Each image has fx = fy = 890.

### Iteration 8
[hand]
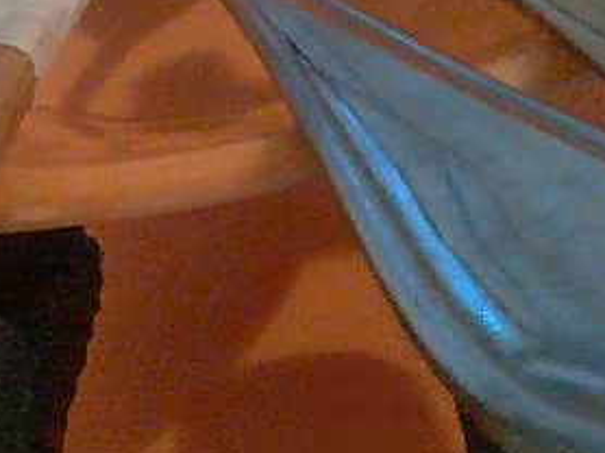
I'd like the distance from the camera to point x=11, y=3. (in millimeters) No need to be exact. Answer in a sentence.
The depth is 76 mm.
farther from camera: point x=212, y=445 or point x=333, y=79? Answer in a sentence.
Point x=212, y=445 is the farther one.
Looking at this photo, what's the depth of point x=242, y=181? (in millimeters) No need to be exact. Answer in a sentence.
Its depth is about 68 mm.
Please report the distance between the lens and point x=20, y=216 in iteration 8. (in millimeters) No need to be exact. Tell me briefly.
Maybe 64 mm.
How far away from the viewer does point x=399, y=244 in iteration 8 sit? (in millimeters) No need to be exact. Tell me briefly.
Estimated at 59 mm.

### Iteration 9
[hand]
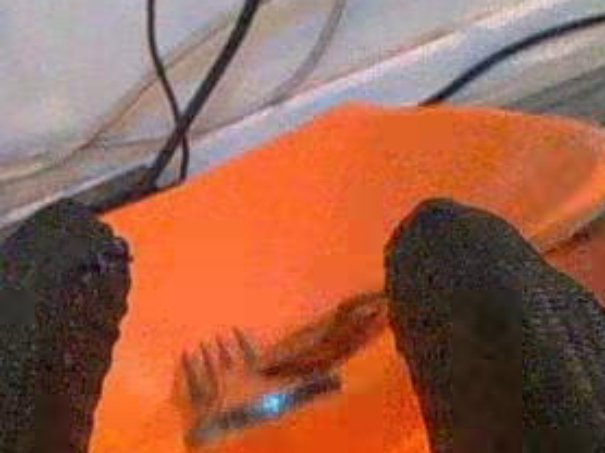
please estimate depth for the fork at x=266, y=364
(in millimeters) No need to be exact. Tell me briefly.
Roughly 261 mm.
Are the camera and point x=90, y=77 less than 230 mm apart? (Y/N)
N
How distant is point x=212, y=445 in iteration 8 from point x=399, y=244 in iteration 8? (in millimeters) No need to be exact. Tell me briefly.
61 mm
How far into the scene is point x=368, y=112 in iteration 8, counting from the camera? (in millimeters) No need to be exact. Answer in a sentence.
It's roughly 65 mm from the lens.
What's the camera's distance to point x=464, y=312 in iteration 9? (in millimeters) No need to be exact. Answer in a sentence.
It's roughly 85 mm from the lens.
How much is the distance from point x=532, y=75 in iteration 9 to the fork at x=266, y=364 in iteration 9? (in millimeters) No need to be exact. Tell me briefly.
Around 301 mm.
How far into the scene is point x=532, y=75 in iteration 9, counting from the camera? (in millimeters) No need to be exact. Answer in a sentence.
The camera is 499 mm from point x=532, y=75 in iteration 9.
